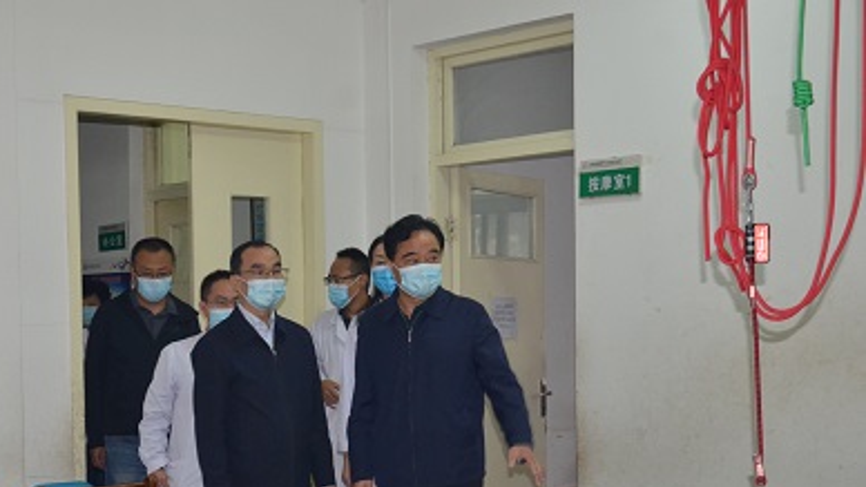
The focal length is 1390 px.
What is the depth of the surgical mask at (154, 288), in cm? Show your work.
Edge pixels: (136, 287), (171, 287)
Real size ≈ 14.8 cm
Apparent size = 171 - 136 = 35 px
Depth = focal length · real size / apparent size = 1390 · 14.8 / 35 = 587.8 cm
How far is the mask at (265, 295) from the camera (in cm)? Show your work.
Edge pixels: (245, 293), (285, 293)
Real size ≈ 13.9 cm
Apparent size = 285 - 245 = 40 px
Depth = focal length · real size / apparent size = 1390 · 13.9 / 40 = 483.0 cm
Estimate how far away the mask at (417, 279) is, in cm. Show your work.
Edge pixels: (398, 281), (441, 281)
Real size ≈ 14.9 cm
Apparent size = 441 - 398 = 43 px
Depth = focal length · real size / apparent size = 1390 · 14.9 / 43 = 481.7 cm
